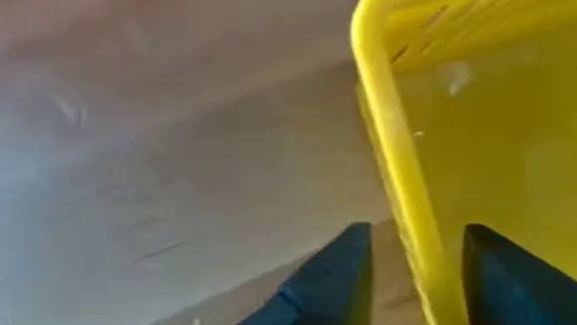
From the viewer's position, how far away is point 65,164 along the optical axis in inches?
5.35

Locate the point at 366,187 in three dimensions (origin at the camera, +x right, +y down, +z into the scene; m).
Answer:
(0.021, 0.007, 0.144)

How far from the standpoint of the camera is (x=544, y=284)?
2.89 inches

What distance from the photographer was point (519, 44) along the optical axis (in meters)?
0.144

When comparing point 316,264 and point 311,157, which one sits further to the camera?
point 311,157

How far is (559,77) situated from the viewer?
0.146 metres

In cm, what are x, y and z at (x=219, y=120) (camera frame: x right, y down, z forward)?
(-1.6, -1.0, 13.9)

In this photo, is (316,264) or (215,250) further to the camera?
(215,250)

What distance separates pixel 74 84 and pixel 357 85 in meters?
0.068

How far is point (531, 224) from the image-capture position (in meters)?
0.150

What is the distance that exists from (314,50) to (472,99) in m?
0.046

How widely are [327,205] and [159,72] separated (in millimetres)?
53

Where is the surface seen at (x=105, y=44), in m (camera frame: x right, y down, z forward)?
(-0.042, -0.028, 0.134)

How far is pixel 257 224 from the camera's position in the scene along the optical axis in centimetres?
14.2

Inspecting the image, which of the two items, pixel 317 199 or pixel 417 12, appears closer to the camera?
pixel 417 12

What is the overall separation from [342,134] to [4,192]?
0.080m

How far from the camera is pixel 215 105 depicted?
13.8 centimetres

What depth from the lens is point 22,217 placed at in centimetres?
13.6

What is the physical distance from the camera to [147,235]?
0.139 metres

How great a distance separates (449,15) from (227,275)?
8.5 centimetres

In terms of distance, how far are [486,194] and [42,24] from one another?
11.9 centimetres
